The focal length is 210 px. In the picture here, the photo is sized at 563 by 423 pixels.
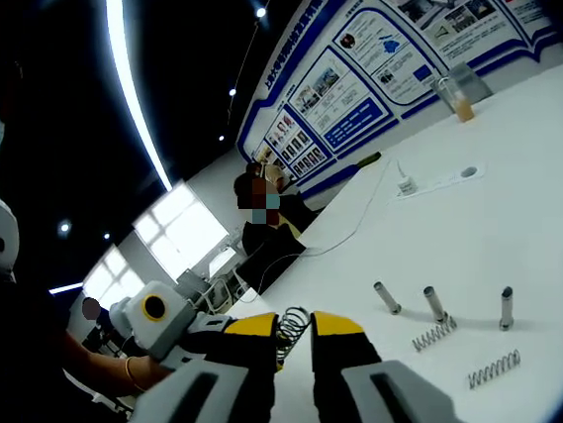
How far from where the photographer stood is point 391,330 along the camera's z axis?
0.671 feet

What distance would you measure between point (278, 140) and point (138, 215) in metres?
3.616

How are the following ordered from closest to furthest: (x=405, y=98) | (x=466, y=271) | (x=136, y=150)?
(x=466, y=271) → (x=405, y=98) → (x=136, y=150)

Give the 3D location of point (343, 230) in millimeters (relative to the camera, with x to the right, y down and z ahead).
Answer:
(184, 56, 596)

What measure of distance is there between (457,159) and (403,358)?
1.562ft

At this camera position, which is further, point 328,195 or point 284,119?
point 328,195

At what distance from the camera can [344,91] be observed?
6.800ft

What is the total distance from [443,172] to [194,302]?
154.46 inches

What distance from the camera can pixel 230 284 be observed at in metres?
2.209

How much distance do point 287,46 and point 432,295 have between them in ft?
9.597

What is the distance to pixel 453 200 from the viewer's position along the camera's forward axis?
0.293 m

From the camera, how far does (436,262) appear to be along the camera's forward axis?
0.762ft

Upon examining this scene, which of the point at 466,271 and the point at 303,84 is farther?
the point at 303,84

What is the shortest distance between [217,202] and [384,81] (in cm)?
419.8

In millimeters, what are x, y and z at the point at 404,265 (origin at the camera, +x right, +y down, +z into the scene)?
(197, 88, 286)

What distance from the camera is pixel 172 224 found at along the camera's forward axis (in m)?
4.330

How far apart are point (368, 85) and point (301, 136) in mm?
1503

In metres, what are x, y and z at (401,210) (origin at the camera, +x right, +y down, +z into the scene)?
(0.279, -0.003, 0.430)

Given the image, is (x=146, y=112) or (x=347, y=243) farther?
(x=146, y=112)

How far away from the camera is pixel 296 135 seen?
321.4 cm

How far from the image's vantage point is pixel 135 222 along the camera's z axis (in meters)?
4.003

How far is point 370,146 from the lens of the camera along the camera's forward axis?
238.6cm

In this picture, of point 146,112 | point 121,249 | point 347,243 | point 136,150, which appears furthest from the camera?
point 121,249
